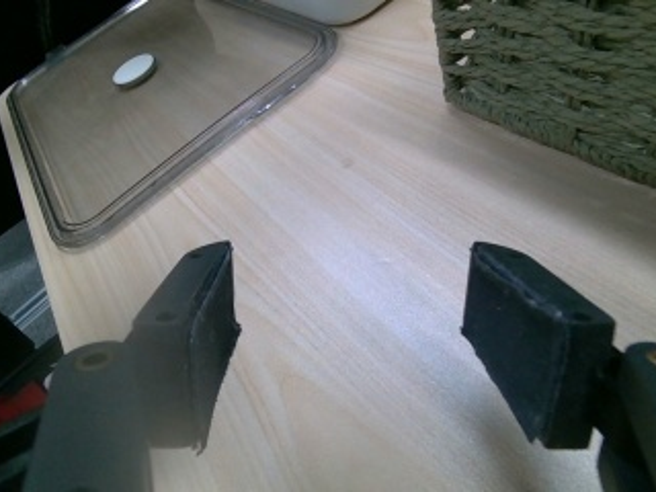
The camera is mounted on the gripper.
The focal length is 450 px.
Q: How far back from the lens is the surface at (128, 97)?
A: approx. 32.0 centimetres
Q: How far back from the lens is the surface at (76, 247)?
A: approx. 23.2 centimetres
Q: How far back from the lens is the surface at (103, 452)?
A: approx. 5.0 centimetres
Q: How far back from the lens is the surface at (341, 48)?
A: approx. 26.3 centimetres
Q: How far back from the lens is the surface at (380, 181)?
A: approx. 18.9 centimetres
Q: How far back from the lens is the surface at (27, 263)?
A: approx. 135.6 centimetres
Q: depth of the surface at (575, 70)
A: approx. 14.1 centimetres
